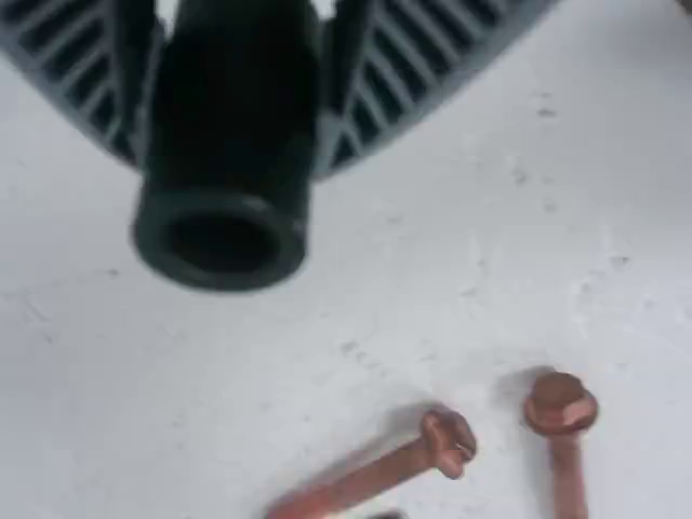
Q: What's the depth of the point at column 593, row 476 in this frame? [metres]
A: Approximately 0.203 m.
